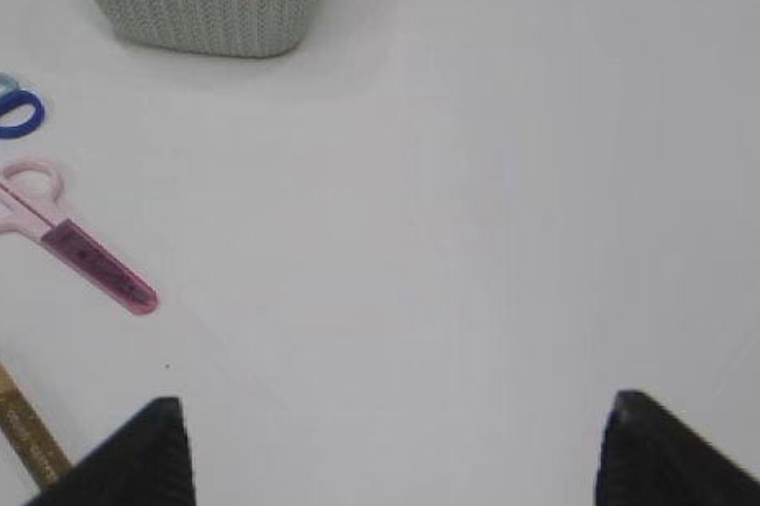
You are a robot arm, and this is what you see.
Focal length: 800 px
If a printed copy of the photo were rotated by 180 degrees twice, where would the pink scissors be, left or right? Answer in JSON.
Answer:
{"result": "left"}
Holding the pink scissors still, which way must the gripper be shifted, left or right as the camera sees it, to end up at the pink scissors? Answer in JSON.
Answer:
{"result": "left"}
